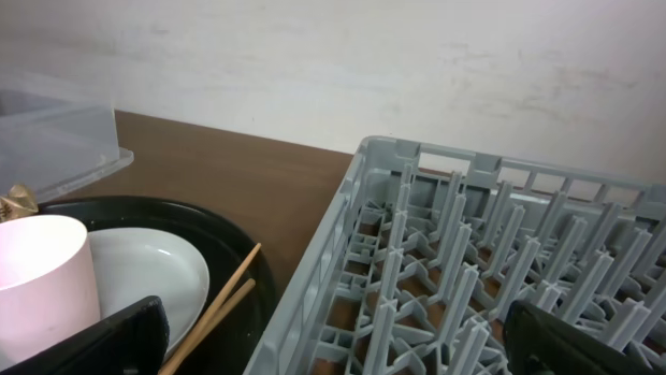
the spot at pixel 457,22 depth ... 51.0 cm
depth of the chopsticks ... 28.2 cm
